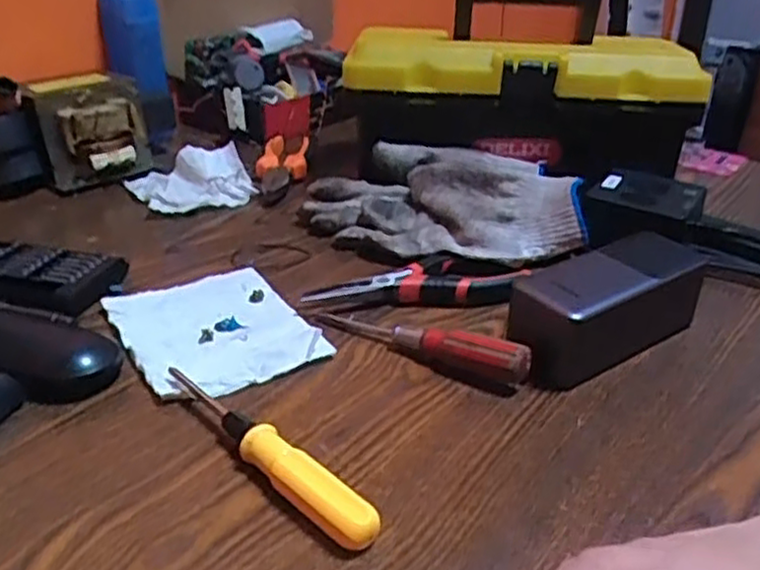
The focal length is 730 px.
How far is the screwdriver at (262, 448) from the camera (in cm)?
35.1
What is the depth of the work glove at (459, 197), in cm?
56.1
